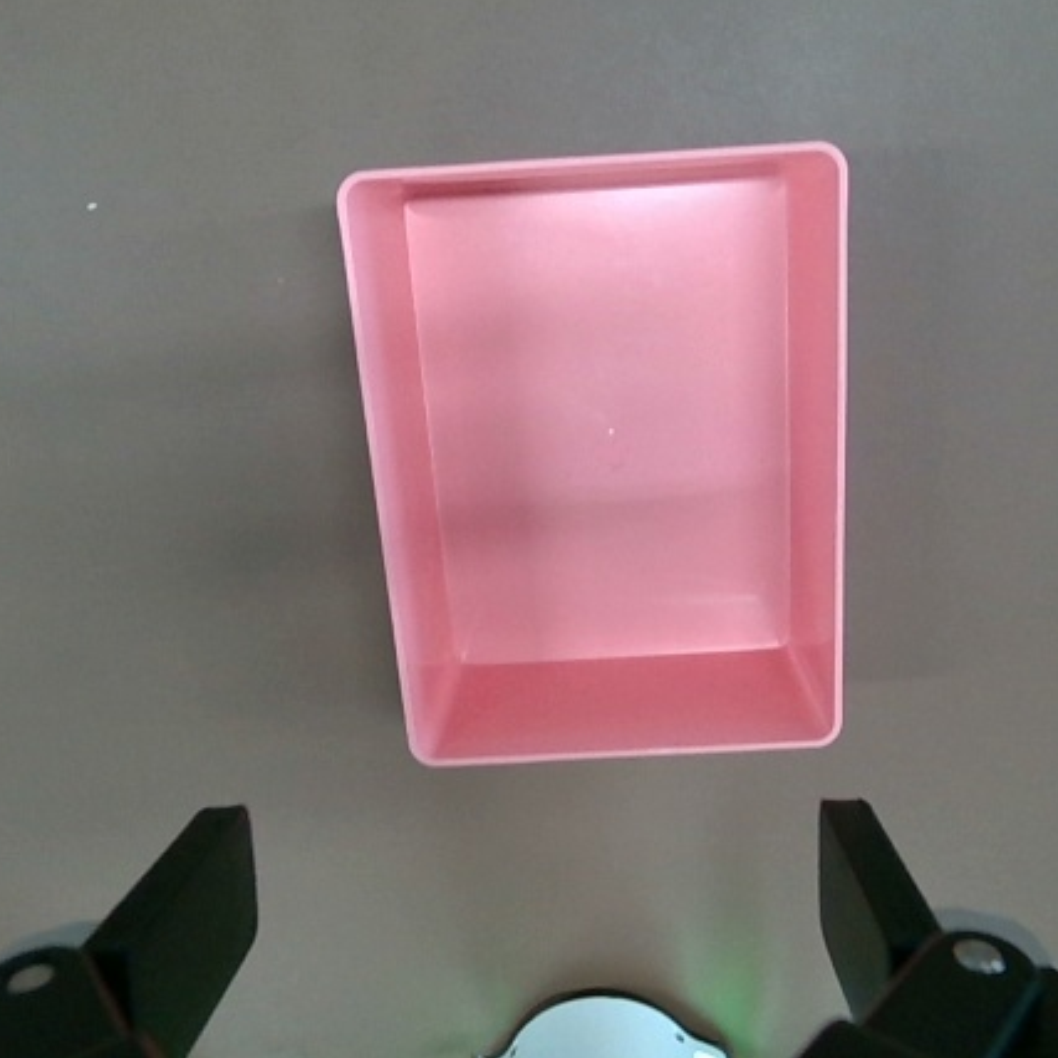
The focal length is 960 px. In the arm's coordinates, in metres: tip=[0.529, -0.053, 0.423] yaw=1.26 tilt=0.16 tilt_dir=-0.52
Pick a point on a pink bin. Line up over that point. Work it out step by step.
Pink bin: at (603, 348)
Going straight down, the gripper lands at: (598, 375)
Gap right in the image ≈ 0.003 m
Gap up in the image ≈ 0.017 m
Image right, in the arm's axes = (cos(yaw), sin(yaw)) = (cos(1.26), sin(1.26)) = (0.306, 0.952)
Image up, in the arm's axes = (-sin(yaw), cos(yaw)) = (-0.952, 0.306)
Move = gap right * image right + gap up * image up = 0.003 * (0.306, 0.952) + 0.017 * (-0.952, 0.306) = (-0.015, 0.008) m
Target = tip + move = (0.529, -0.053) + (-0.015, 0.008) = (0.514, -0.045) m
Distance to move = sqrt((-0.015)^2 + 0.008^2) = 0.017 m
Lined up already (within 0.02 m)? 0.017 < 0.02, so yes
